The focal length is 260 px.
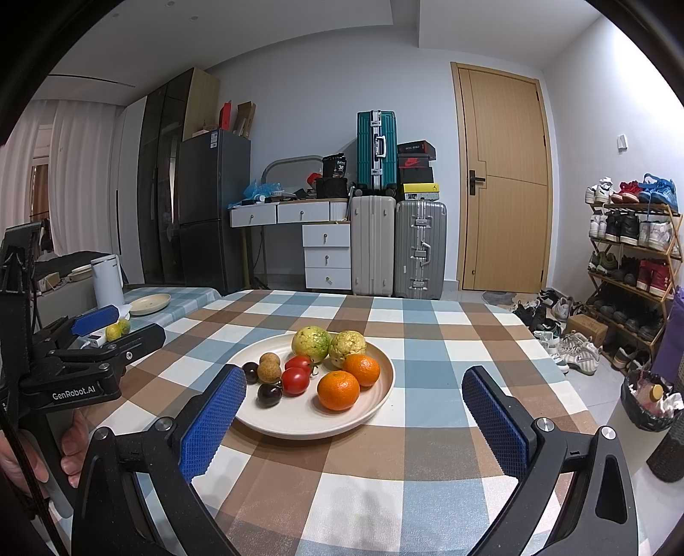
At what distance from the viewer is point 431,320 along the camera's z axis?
48.7 cm

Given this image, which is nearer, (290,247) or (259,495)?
(259,495)

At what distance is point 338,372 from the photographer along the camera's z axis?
0.261 metres

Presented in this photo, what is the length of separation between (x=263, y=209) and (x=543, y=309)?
7.567 feet

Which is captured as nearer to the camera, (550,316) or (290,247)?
(550,316)

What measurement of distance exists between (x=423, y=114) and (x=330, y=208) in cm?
153.2

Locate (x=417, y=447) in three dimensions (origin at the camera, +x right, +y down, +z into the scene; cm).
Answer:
(5.8, 13.7, 20.3)

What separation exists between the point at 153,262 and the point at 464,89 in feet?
13.402

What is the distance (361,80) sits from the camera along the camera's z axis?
6.883 feet

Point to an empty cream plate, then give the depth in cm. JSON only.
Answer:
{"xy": [150, 304], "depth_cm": 77.6}

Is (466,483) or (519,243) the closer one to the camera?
(466,483)

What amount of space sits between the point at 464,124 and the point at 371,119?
4.151 ft

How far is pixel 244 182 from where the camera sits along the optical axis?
2423 mm

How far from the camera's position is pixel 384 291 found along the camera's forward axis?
191.7cm

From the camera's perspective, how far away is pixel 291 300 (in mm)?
613

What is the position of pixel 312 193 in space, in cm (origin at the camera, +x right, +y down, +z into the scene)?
(-36.5, -90.8, 218.7)

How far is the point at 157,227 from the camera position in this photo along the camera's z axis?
7.532ft

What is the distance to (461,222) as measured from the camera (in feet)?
8.098
